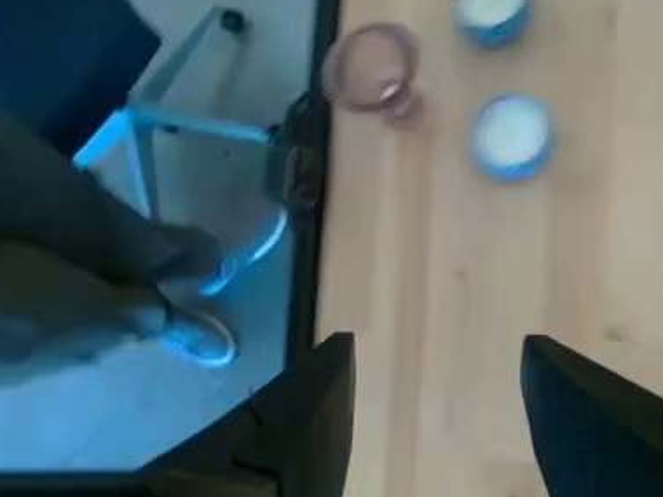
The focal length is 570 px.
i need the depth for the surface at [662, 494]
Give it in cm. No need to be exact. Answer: 6
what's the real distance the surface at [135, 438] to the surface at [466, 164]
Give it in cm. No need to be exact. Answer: 135
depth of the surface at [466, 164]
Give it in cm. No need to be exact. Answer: 46
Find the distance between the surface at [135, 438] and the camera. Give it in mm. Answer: 1523
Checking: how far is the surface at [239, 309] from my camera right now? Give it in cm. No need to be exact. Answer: 144
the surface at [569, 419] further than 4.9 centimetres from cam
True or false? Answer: True.
